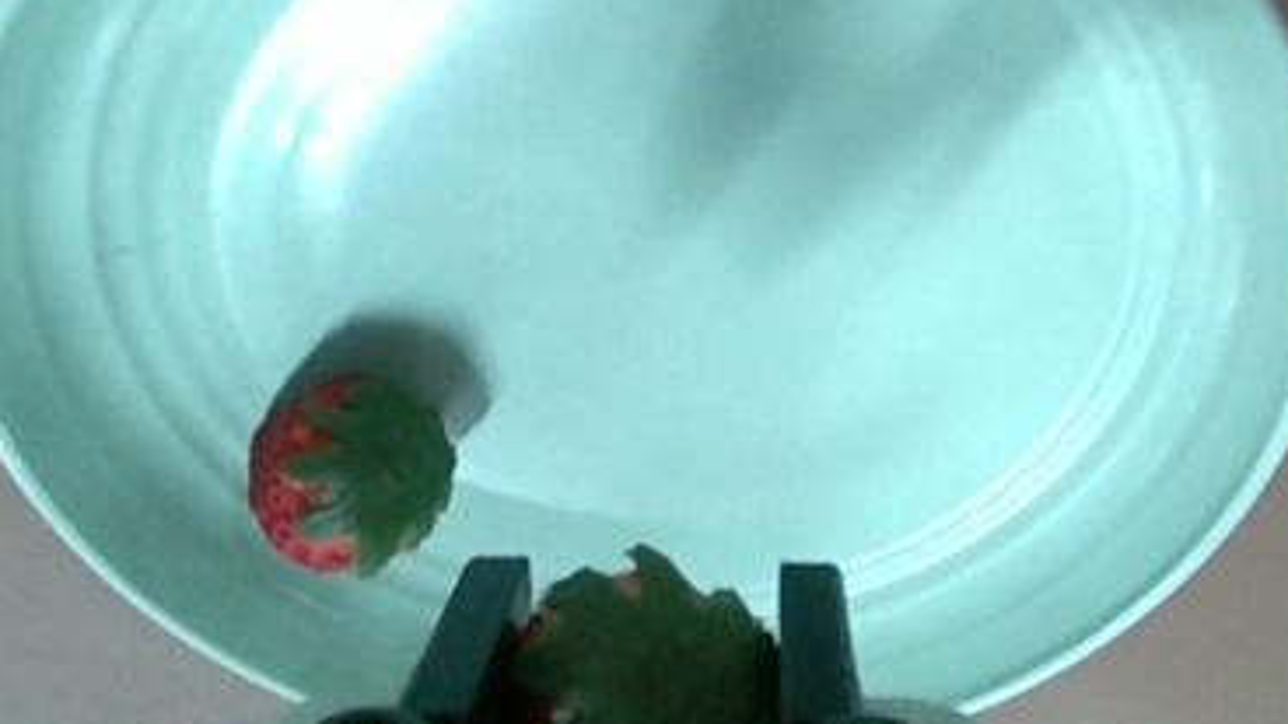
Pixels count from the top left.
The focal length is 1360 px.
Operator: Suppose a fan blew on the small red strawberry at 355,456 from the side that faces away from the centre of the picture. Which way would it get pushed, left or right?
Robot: right
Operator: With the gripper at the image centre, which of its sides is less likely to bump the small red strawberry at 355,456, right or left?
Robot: right
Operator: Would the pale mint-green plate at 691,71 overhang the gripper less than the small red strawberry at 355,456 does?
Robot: no
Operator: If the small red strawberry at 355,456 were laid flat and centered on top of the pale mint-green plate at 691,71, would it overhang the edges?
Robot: no
